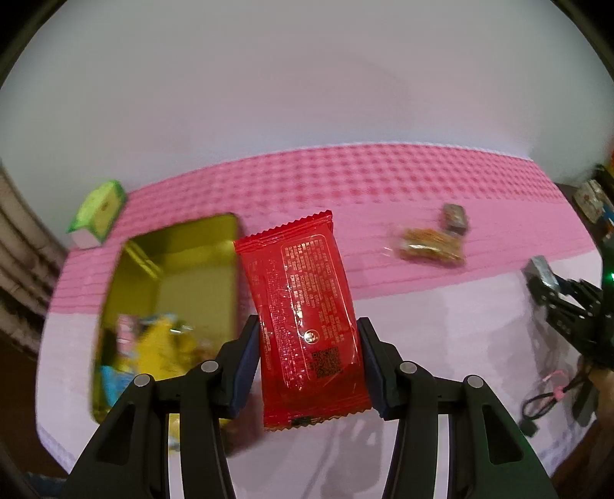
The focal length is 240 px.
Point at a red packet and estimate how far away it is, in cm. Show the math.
Position in the image: (310, 344)
Opposite edges: (260, 328), (353, 311)
Size in pixels = √((353 − 260)² + (328 − 311)²) = 95 px
True size ≈ 4.3 cm
Depth = focal length × true size / size in pixels = 240 × 4.3 / 95 = 10.9 cm
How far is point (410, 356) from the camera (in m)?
0.18
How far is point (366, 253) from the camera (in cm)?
25.1
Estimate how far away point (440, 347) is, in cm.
18.3
